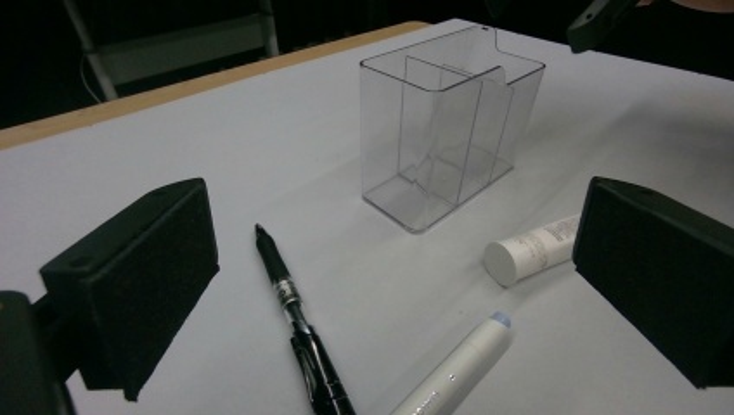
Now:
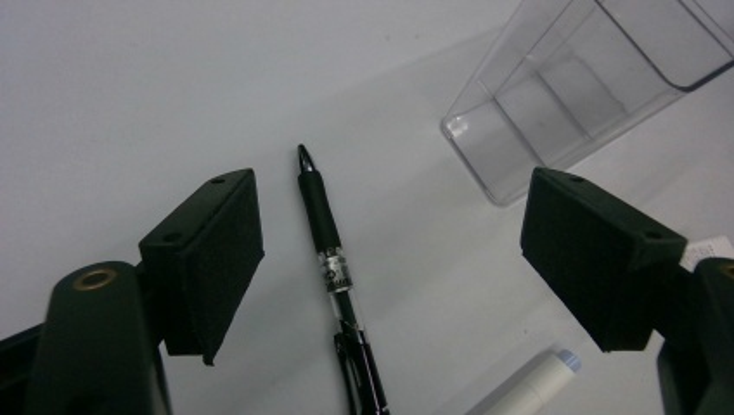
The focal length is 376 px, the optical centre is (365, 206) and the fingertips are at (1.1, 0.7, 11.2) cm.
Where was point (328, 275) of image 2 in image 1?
[280, 295]
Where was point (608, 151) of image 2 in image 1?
[498, 185]
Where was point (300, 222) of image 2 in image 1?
[259, 272]
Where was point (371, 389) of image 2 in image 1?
[319, 366]
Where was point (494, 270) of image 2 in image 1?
[423, 275]
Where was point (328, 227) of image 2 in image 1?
[279, 264]
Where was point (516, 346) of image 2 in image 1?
[455, 324]
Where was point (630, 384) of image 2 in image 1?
[559, 331]
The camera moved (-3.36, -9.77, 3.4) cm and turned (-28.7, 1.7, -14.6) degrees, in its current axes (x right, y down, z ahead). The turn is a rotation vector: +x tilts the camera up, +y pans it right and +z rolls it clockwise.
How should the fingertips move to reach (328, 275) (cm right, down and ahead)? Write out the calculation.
In image 1: (280, 295)
Lens distortion: small
Without the rotation = (280, 295) rotated by (28.7, -1.7, 14.6) degrees = (270, 77)
Disparity in y = 77 − 275 = -198 px
Pixels from centre = 77 − 206 = -129 px
Depth = (focal length × move down − pixels from centre × move ahead) ÷ disparity = (376 × (-9.77) − (-129) × 3.4) ÷ (-198) = (-3673.52 − (-438.6)) ÷ (-198) = -3234.92 ÷ (-198) = 16.3 cm
Right of the camera = (x − centre x) × depth ÷ focal length = (328 − 365) × 16.3 ÷ 376 = -1.6 cm
Down from the camera = (y − centre y) × depth ÷ focal length = (275 − 206) × 16.3 ÷ 376 = 3.0 cm
Offset = (right, down, depth) − fingertips = (-1.6, 3.0, 16.3) − (1.1, 0.7, 11.2) = (-2.7, 2.3, 5.1) cm
Between the fingers? no
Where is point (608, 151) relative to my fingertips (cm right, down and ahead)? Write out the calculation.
In image 1: (498, 185)
Lens distortion: small
Without the rotation = (498, 185) rotated by (28.7, -1.7, 14.6) degrees = (531, 17)
Disparity in y = 17 − 151 = -134 px
Pixels from centre = 17 − 206 = -189 px
Depth = (focal length × move down − pixels from centre × move ahead) ÷ disparity = (376 × (-9.77) − (-189) × 3.4) ÷ (-134) = (-3673.52 − (-642.6)) ÷ (-134) = -3030.92 ÷ (-134) = 22.6 cm
Right of the camera ≈ 14.8 cm
Down from the camera ≈ -3.4 cm
Offset = (right, down, depth) − fingertips = (14.8, -3.4, 22.6) − (1.1, 0.7, 11.2) = (13.7, -4.1, 11.4) cm
Between the fingers? no
